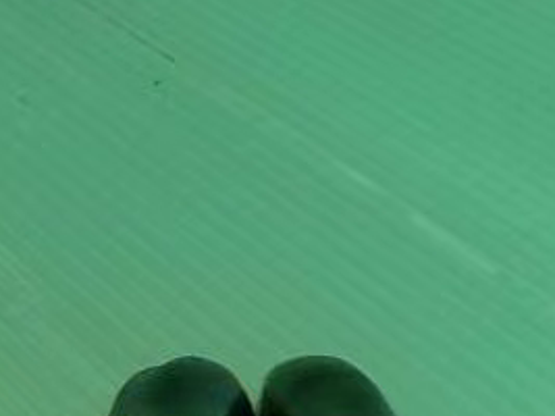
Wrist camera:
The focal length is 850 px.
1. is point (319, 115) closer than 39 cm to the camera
yep
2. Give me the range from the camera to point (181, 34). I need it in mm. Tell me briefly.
Point (181, 34) is at a depth of 172 mm.
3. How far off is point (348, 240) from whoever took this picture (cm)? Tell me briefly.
The estimated depth of point (348, 240) from the camera is 14.4 cm.
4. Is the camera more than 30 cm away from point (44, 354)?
nope
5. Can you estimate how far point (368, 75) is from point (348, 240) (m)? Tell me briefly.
Point (348, 240) and point (368, 75) sit about 0.036 m from each other.
